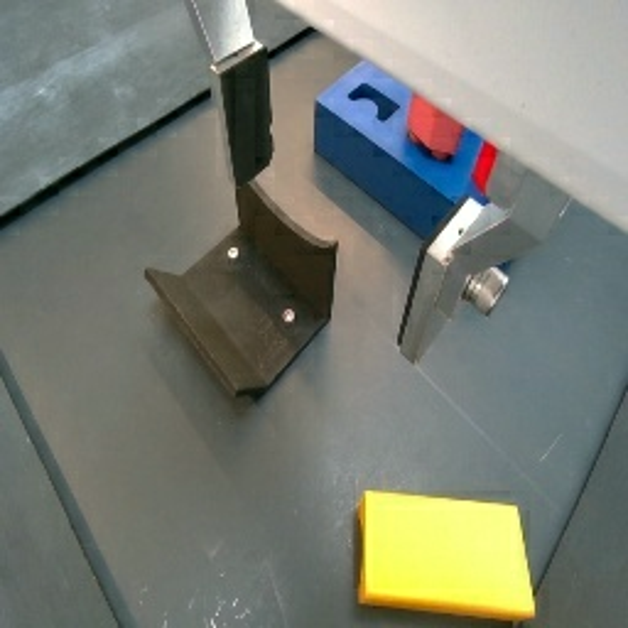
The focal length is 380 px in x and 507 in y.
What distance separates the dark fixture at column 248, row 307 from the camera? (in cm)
roughly 33.8 cm
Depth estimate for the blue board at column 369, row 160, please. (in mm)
roughly 390 mm
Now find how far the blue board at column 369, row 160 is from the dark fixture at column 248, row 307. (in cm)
roughly 16.9 cm
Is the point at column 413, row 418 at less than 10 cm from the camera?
nope
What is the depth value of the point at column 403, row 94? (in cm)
roughly 41.3 cm
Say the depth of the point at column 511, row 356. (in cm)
roughly 32.9 cm
